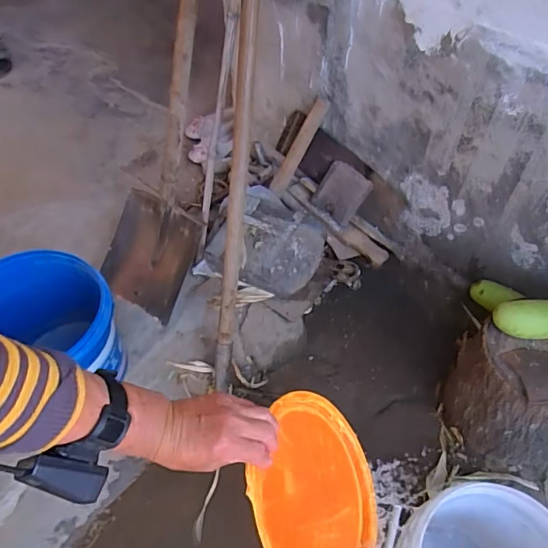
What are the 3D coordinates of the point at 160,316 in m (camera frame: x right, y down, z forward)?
(-0.268, 0.100, 1.180)

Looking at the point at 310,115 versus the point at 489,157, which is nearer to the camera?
the point at 489,157

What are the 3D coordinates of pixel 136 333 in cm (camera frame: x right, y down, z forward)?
(-31.1, 13.4, 113.3)

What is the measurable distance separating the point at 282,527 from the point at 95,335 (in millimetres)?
494

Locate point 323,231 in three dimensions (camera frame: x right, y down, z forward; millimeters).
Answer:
(136, -116, 1251)

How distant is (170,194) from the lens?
107.3 centimetres

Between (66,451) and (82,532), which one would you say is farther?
(82,532)

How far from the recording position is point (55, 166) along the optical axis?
1.500 metres

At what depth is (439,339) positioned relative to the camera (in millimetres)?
1247

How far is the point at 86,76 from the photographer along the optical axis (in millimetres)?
1723

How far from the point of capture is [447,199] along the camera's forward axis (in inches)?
43.32

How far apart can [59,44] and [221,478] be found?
171.5 centimetres

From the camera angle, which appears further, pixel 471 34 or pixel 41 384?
pixel 471 34

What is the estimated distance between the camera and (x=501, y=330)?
36.10 inches

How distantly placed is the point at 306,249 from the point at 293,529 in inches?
30.19

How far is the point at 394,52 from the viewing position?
93.6 centimetres

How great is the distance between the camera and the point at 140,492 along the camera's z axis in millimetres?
1016

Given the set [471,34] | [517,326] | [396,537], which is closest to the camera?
[396,537]

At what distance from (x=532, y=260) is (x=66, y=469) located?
1005 millimetres

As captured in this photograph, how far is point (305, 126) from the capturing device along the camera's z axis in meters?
1.161

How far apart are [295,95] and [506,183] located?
1.799ft

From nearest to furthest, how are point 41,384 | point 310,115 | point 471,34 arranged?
point 41,384, point 471,34, point 310,115

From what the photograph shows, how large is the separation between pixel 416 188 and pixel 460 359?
42.4 cm
